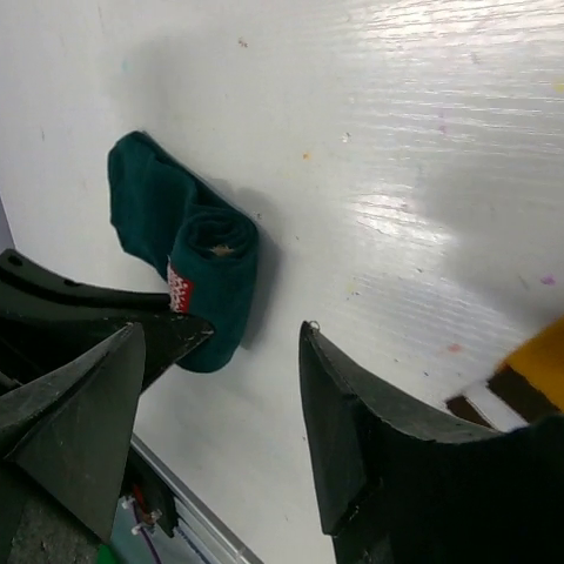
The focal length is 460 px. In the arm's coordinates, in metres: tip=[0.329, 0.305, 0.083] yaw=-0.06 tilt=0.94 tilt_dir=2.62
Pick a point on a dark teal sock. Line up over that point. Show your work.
Dark teal sock: at (199, 223)
Going straight down, the gripper lands at: (357, 272)
Error right in the picture: about -0.077 m
Error up in the picture: about 0.003 m
Picture right, in the arm's axes = (cos(yaw), sin(yaw)) = (cos(-0.06), sin(-0.06)) = (0.998, -0.060)
Picture up, in the arm's axes = (-sin(yaw), cos(yaw)) = (0.060, 0.998)
Move = error right * picture right + error up * picture up = -0.077 * (0.998, -0.060) + 0.003 * (0.060, 0.998) = (-0.077, 0.008) m
Target = tip + move = (0.329, 0.305) + (-0.077, 0.008) = (0.252, 0.313) m
Distance to move = sqrt((-0.077)^2 + 0.008^2) = 0.077 m
Lined up before the move (within 0.02 m)? 0.077 >= 0.02, so no
